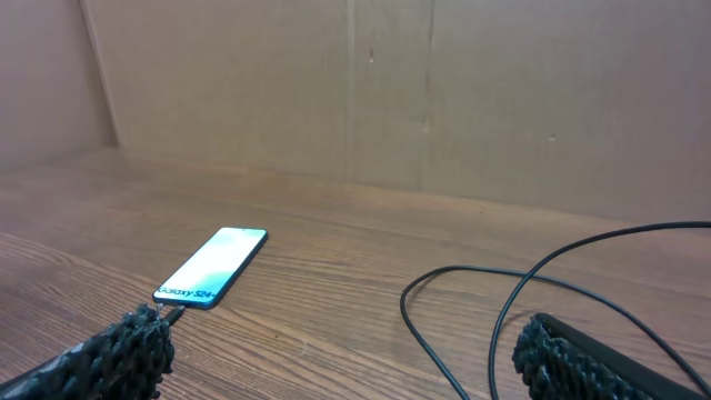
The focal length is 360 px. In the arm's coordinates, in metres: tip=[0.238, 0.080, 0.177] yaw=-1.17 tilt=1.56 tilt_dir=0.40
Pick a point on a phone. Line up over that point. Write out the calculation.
Phone: at (196, 287)
Where the gripper would land: below the image
Error right in the image ≈ -0.181 m
Error up in the image ≈ 0.248 m
Image right, in the arm's axes = (cos(yaw), sin(yaw)) = (cos(-1.17), sin(-1.17)) = (0.390, -0.921)
Image up, in the arm's axes = (-sin(yaw), cos(yaw)) = (0.921, 0.390)
Move = error right * image right + error up * image up = -0.181 * (0.390, -0.921) + 0.248 * (0.921, 0.390) = (0.158, 0.263) m
New position = tip + move = (0.238, 0.080) + (0.158, 0.263) = (0.396, 0.343) m
Distance to move = sqrt(0.158^2 + 0.263^2) = 0.307 m
Already lined up (within 0.02 m)? 0.307 >= 0.02, so no
